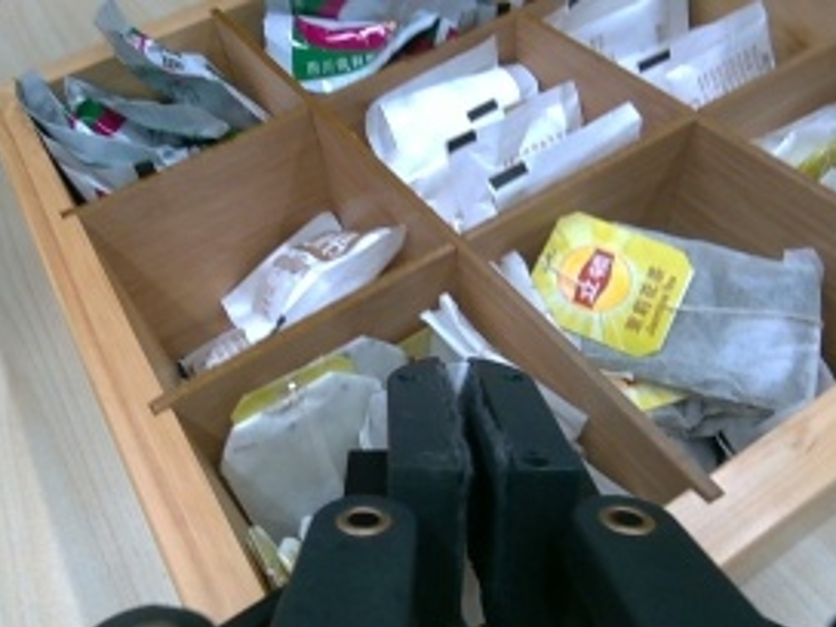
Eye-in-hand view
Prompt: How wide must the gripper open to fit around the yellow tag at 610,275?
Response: approximately 3.1 centimetres

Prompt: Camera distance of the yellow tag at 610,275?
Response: approximately 14.9 centimetres

